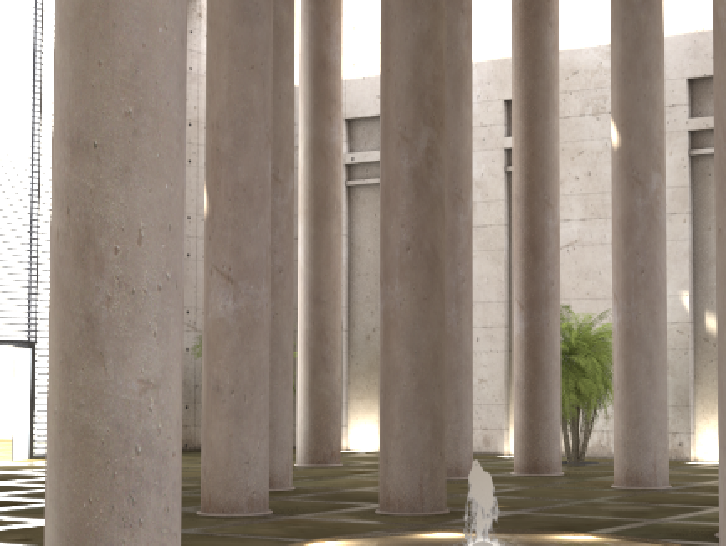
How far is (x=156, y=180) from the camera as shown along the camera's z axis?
29.4ft

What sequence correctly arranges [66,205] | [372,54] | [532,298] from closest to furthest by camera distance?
[66,205] < [532,298] < [372,54]

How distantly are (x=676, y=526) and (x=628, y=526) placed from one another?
20.5 inches

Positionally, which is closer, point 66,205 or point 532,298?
point 66,205

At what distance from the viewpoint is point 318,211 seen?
1072 inches

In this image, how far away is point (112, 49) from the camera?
29.2ft

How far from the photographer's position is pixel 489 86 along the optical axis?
31078mm

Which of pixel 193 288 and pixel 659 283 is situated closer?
pixel 659 283

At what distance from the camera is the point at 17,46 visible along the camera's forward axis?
29.9 metres

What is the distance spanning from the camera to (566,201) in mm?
29808

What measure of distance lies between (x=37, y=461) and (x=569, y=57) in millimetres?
13166

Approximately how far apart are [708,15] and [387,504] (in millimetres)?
14606

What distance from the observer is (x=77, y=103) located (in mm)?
8935

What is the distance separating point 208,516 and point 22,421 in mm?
13214

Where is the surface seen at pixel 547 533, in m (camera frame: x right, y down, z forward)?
(1.91, 2.68, 15.20)

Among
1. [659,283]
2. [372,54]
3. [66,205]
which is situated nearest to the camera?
[66,205]

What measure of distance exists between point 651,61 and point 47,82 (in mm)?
14184

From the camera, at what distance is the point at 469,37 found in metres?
23.9

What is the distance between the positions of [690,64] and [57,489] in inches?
857

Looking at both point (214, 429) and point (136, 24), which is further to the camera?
point (214, 429)

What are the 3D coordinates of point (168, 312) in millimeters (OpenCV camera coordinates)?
(-1161, 235, 8984)

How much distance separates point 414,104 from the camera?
17688 mm

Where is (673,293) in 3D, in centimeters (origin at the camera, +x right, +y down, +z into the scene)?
(599, 40, 2829)
